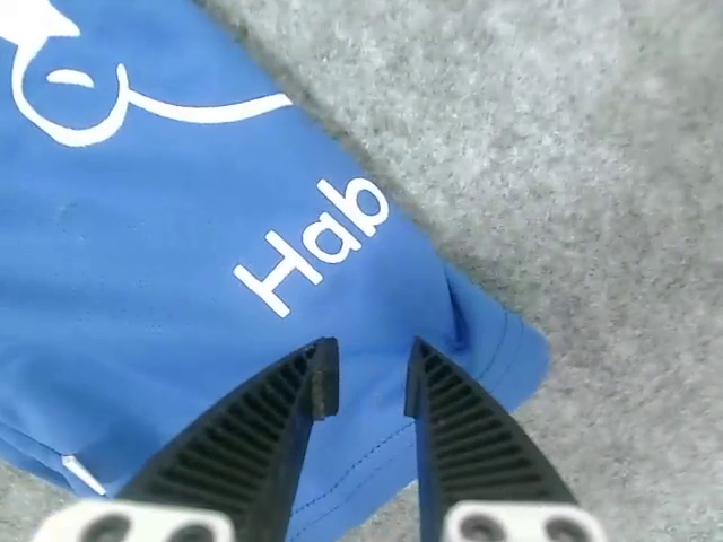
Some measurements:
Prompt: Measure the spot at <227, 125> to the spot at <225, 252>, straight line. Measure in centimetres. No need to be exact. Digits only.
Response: 3

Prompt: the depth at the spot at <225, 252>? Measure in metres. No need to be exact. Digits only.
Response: 0.13

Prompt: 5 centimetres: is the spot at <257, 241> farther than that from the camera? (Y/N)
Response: Y.

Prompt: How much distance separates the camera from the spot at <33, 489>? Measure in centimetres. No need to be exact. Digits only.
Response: 17

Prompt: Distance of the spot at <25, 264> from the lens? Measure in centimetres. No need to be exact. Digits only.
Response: 13

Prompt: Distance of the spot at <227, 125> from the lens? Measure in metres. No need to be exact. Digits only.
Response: 0.13

